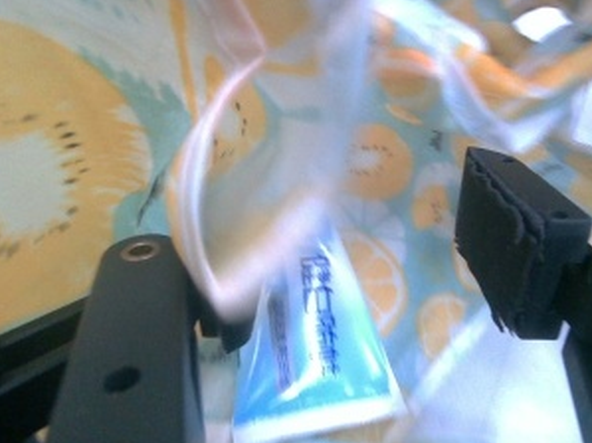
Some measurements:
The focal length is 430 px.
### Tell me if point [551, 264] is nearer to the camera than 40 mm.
no

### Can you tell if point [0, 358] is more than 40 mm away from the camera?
yes

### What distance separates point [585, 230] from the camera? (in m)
The depth of point [585, 230] is 0.075 m.

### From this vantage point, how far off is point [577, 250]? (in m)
From where the picture was taken, point [577, 250] is about 0.074 m away.

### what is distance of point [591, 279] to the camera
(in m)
Point [591, 279] lies at roughly 0.069 m from the camera.

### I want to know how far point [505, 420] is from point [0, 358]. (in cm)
distance from point [505, 420] to point [0, 358] is roughly 17.0 cm

